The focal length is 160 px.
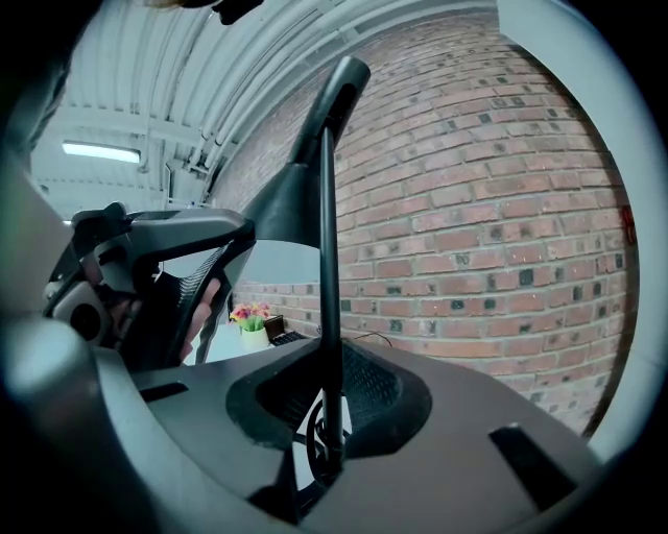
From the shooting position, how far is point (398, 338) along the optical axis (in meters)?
0.424

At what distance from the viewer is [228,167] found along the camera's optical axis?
154.4cm

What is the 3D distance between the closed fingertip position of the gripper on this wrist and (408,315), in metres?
0.383

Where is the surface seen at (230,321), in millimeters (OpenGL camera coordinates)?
(-847, -459, -1104)

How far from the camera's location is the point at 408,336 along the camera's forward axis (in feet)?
1.335

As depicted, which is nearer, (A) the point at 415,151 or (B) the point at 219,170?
(A) the point at 415,151

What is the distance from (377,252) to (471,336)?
348 mm

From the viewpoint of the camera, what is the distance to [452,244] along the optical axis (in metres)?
0.346

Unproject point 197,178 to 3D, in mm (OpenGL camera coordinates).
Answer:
(-1996, 1259, -1701)

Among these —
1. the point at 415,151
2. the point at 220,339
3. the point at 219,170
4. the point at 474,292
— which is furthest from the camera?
the point at 219,170

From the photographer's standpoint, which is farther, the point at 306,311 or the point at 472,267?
the point at 306,311

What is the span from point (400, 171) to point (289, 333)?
0.762 meters

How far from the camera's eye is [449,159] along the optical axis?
13.13 inches

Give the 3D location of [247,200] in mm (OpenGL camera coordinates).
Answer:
(-651, 482, -1049)

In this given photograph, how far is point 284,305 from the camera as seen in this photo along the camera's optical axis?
0.748m

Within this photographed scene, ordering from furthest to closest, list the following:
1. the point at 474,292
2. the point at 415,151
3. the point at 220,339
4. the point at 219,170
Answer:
the point at 219,170
the point at 220,339
the point at 415,151
the point at 474,292

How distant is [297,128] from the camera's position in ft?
2.403

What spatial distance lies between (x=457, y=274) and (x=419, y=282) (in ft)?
0.334

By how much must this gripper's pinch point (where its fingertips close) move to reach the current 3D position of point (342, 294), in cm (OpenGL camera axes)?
(3.5, -5.0, -43.9)

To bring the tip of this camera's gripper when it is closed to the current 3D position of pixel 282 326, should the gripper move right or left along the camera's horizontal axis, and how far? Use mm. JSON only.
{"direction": "left", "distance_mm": 254}

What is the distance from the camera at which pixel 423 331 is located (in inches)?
15.10

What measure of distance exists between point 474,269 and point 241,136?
7.894 feet

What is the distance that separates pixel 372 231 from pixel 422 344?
36.8 centimetres

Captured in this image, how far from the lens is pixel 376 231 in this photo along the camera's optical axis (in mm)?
474

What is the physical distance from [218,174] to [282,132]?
1.739 metres

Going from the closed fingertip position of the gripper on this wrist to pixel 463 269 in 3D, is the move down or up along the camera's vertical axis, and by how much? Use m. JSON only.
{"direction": "up", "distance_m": 0.042}

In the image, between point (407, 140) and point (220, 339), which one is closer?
point (407, 140)
